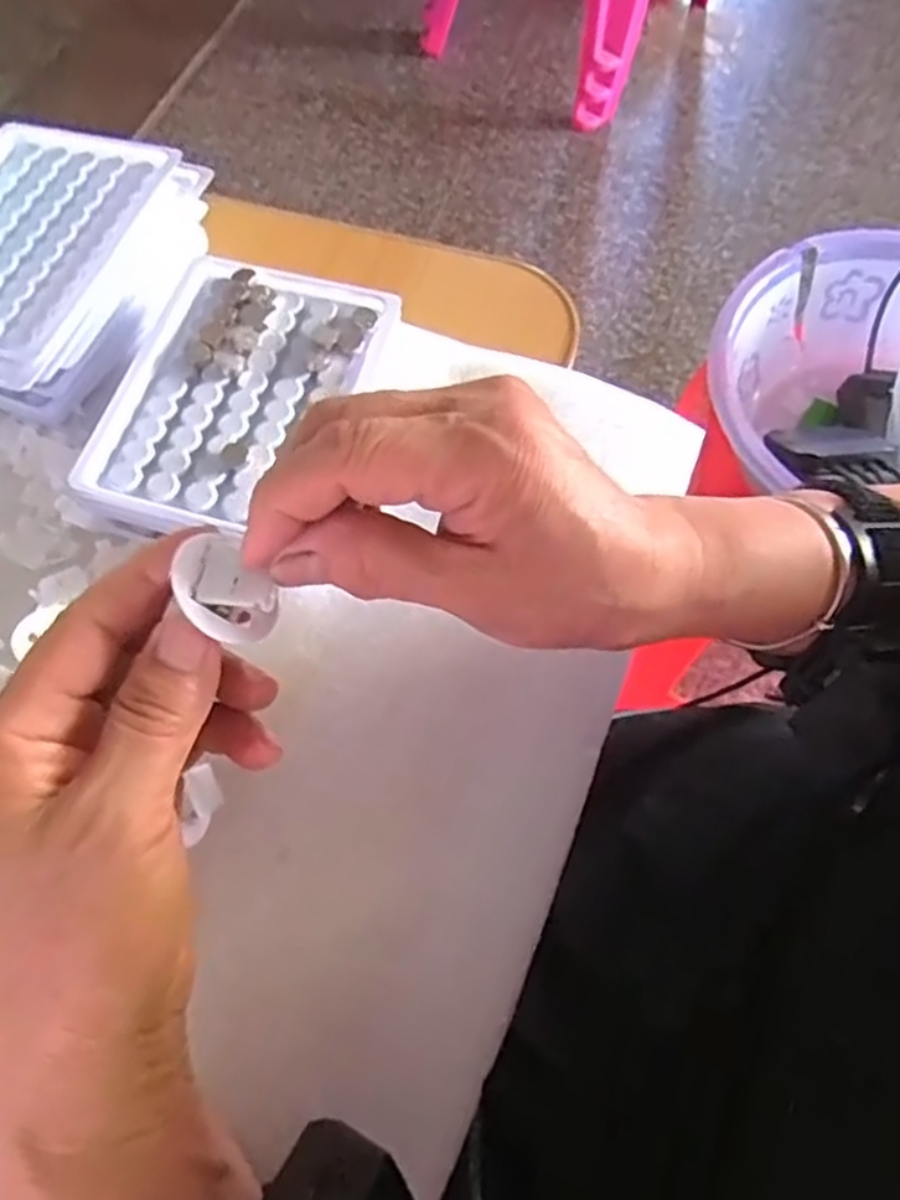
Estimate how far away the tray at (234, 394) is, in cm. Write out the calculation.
Opposite edges: (305, 275), (147, 528)
True size ≈ 12.3 cm
Size in pixels = sqrt((305 - 147)^2 + (528 - 275)^2) = 298 px
Focal length ≈ 810 px
Distance from the camera = focal length * true size / size in pixels = 810 * 12.3 / 298 = 33.4 cm
